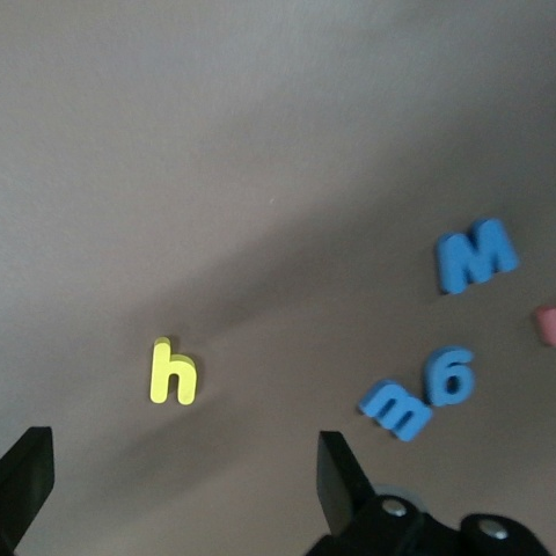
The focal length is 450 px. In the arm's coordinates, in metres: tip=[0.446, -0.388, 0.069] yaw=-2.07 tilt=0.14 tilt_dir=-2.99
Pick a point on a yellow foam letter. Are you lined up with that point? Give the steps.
Yellow foam letter: at (166, 364)
Spot straight below the gripper: (182, 375)
Error right in the image ~ -0.008 m
Error up in the image ~ 0.007 m
Image right, in the arm's axes = (cos(yaw), sin(yaw)) = (cos(-2.07), sin(-2.07)) = (-0.479, -0.878)
Image up, in the arm's axes = (-sin(yaw), cos(yaw)) = (0.878, -0.479)
Move = error right * image right + error up * image up = -0.008 * (-0.479, -0.878) + 0.007 * (0.878, -0.479) = (0.010, 0.004) m
Target = tip + move = (0.446, -0.388) + (0.010, 0.004) = (0.456, -0.384) m
Length of the move = sqrt(0.010**2 + 0.004**2) = 0.011 m
Lined up (within 0.02 m)? 0.011 < 0.02, so yes
